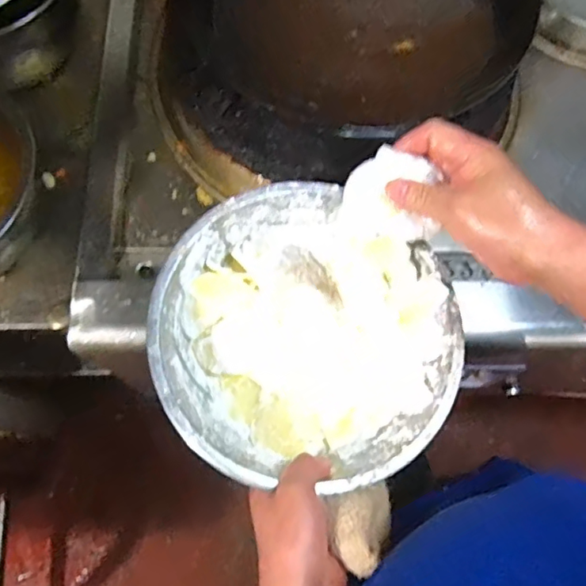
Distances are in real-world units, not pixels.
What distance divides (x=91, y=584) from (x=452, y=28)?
4.375 feet

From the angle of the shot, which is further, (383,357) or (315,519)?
(383,357)

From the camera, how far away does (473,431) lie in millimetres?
1477

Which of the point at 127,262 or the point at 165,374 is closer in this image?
the point at 165,374

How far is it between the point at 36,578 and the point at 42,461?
0.848 feet

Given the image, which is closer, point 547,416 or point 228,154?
point 228,154

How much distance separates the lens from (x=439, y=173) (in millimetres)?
431

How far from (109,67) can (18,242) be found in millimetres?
280

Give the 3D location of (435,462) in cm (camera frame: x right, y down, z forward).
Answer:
(36.9, 44.0, 145.7)

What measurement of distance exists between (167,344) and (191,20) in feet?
1.48

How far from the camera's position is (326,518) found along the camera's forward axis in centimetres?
42.7

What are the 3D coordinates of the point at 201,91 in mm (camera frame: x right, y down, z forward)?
(-116, -256, 714)

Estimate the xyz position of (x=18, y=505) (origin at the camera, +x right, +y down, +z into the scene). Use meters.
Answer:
(-0.636, 0.493, 1.303)

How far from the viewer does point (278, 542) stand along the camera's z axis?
397 mm

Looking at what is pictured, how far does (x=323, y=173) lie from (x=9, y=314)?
418mm

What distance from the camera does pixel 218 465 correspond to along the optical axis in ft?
1.45

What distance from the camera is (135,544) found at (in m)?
1.39

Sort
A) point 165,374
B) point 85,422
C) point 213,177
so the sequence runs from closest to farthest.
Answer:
point 165,374 < point 213,177 < point 85,422

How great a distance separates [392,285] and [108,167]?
1.435 ft

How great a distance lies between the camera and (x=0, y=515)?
3.853ft

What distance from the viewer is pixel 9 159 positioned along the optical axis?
71.3 cm

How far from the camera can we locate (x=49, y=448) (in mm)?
1391

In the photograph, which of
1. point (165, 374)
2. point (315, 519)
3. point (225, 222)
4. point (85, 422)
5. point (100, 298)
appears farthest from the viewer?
point (85, 422)
